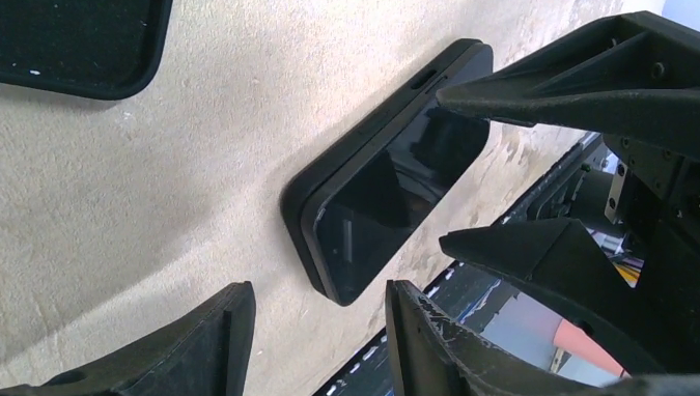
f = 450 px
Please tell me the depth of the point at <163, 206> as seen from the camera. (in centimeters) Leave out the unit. 14.6
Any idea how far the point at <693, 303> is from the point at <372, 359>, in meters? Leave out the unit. 0.180
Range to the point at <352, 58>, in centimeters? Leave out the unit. 18.9
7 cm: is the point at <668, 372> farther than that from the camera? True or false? true
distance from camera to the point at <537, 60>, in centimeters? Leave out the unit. 18.7
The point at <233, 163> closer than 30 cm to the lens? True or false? true
